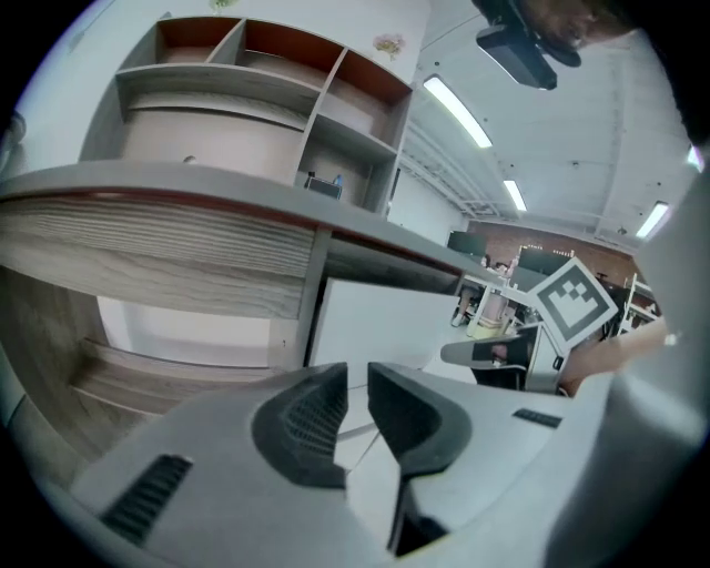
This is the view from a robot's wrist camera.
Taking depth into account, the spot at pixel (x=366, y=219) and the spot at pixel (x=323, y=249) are 4.9 cm apart.
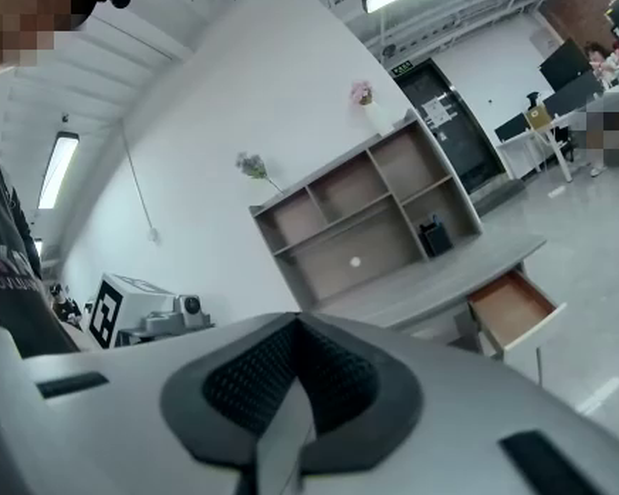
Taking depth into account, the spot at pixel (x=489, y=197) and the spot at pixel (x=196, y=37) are 350.1 cm apart.
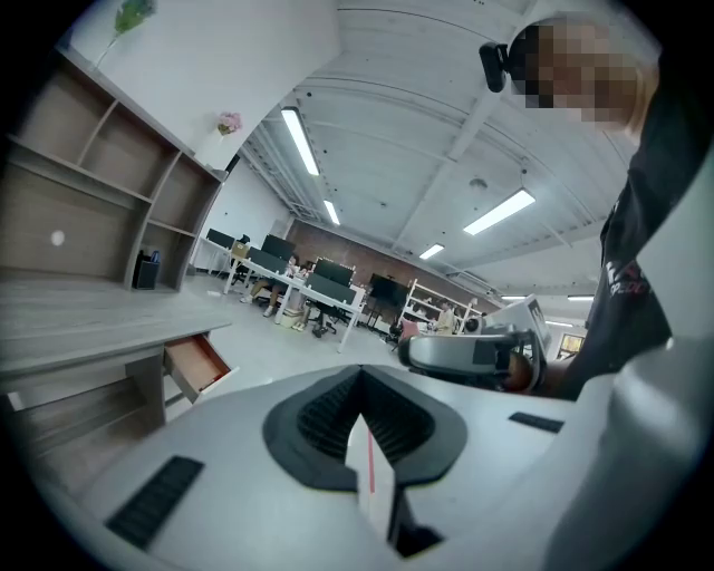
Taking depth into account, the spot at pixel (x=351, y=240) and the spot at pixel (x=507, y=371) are 424.5 cm apart.
